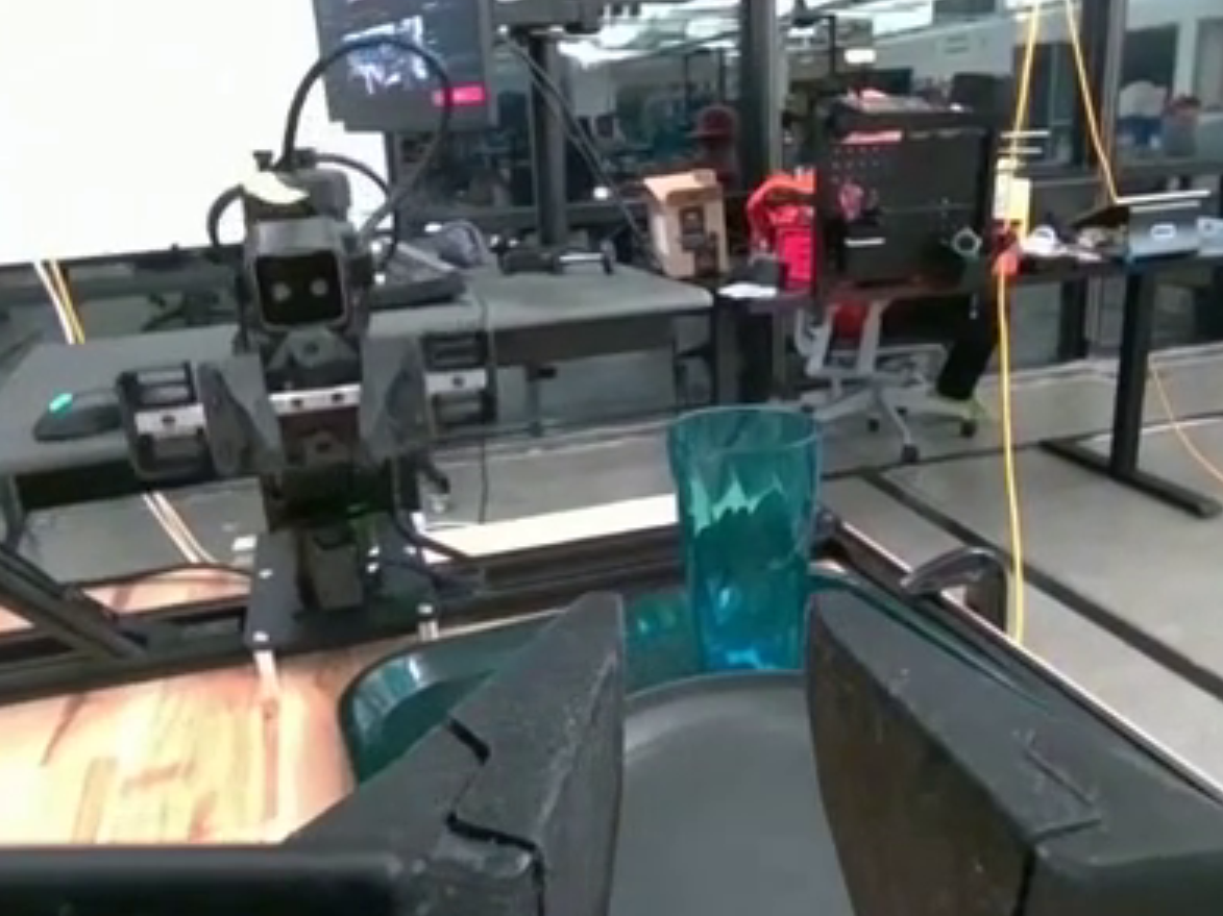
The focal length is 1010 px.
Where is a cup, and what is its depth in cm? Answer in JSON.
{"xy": [742, 533], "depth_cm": 59.8}
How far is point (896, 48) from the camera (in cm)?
352.1
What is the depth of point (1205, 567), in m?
2.48
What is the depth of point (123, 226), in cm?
294.8
